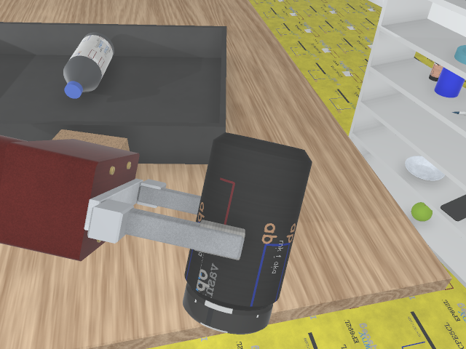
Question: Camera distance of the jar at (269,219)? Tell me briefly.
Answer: Around 22.3 cm.

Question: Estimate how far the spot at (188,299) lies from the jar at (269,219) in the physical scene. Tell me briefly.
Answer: Estimated: 7.3 cm.

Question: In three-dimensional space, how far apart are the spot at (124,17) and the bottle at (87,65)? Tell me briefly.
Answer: The distance is about 43.1 cm.

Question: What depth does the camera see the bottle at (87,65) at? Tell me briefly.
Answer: 77.3 cm, roughly.

